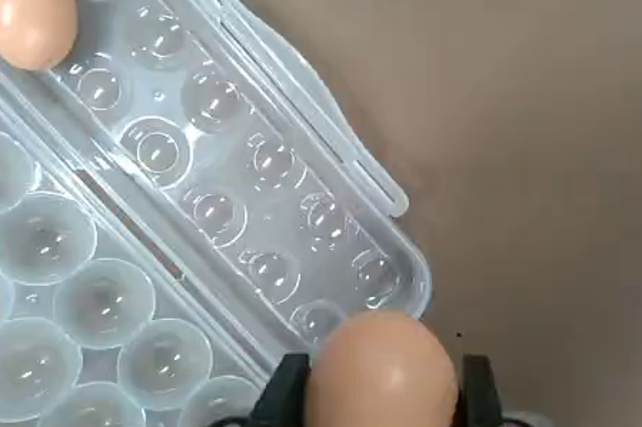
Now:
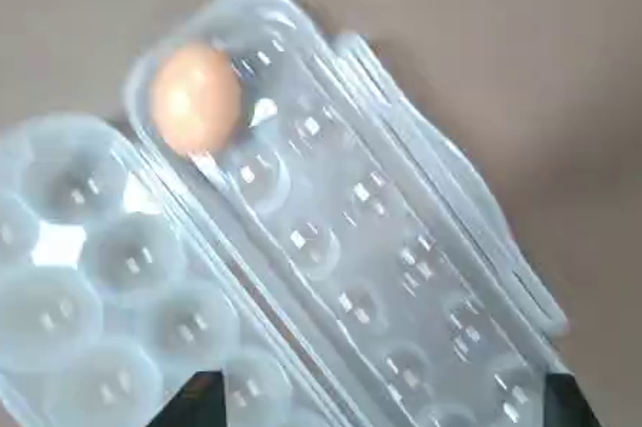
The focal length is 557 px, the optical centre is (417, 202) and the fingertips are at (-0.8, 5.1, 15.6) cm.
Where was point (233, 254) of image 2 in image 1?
[84, 166]
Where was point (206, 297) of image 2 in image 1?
[65, 215]
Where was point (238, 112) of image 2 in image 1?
[76, 24]
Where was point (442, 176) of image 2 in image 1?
[279, 72]
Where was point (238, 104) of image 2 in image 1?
[75, 17]
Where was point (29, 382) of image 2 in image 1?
out of view
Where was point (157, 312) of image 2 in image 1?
[9, 228]
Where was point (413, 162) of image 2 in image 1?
[252, 61]
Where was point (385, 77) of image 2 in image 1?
out of view
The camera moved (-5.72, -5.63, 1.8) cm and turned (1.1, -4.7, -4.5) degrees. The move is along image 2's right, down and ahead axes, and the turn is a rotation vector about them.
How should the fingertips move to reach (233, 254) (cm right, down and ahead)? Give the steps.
Match in image 1: (84, 166)
Lens distortion: small
Corrected for the turn = (84, 166) rotated by (-1.1, 4.7, 4.5) degrees = (147, 155)
Disparity in y = 155 - 254 = -99 px
Pixels from centre = 155 - 202 = -47 px
Depth = (focal length · move down - pixels from centre · move ahead) / disparity = (557 · (-5.63) - (-47) · 1.8) / (-99) = (-3135.91 - (-84.6)) / (-99) = -3051.31 / (-99) = 30.8 cm
Right of the camera = (x - centre x) · depth / focal length = (233 - 417) · 30.8 / 557 = -10.2 cm
Down from the camera = (y - centre y) · depth / focal length = (254 - 202) · 30.8 / 557 = 2.9 cm
From the fingertips = (right, down, depth) - fingertips = (-10.2, 2.9, 30.8) - (-0.8, 5.1, 15.6) = (-9.4, -2.2, 15.2) cm
Is that point where the fingertips would close? no
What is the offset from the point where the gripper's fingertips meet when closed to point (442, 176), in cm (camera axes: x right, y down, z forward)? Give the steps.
Match in image 1: (279, 72)
Lens distortion: small
Corrected for the turn = (279, 72) rotated by (-1.1, 4.7, 4.5) degrees = (337, 77)
Disparity in x = 337 - 442 = -105 px
Pixels from centre = 337 - 417 = -80 px
Depth = (focal length · move right - pixels from centre · move ahead) / disparity = (557 · (-5.72) - (-80) · 1.8) / (-105) = (-3186.04 - (-144)) / (-105) = -3042.04 / (-105) = 29.0 cm
Right of the camera = (x - centre x) · depth / focal length = (442 - 417) · 29.0 / 557 = 1.3 cm
Down from the camera = (y - centre y) · depth / focal length = (176 - 202) · 29.0 / 557 = -1.4 cm
From the fingertips = (right, down, depth) - fingertips = (1.3, -1.4, 29.0) - (-0.8, 5.1, 15.6) = (2.1, -6.5, 13.4) cm
Is that point where the fingertips would close? no
